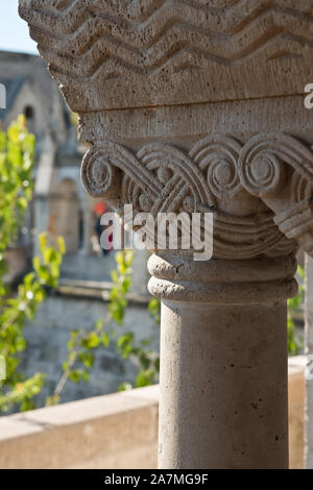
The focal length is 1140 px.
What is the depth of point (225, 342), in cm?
175.9
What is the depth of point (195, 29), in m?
1.653
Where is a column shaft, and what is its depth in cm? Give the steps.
Pixel: (222, 387)
Edges: (222, 305), (224, 466)
Apparent size = √((224 − 222)² + (466 − 305)²) = 161 px
Actual size ≈ 25.0 cm
Distance from the camera = focal length × actual size ÷ apparent size = 1140 × 25.0 ÷ 161 = 177.0 cm
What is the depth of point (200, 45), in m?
1.663
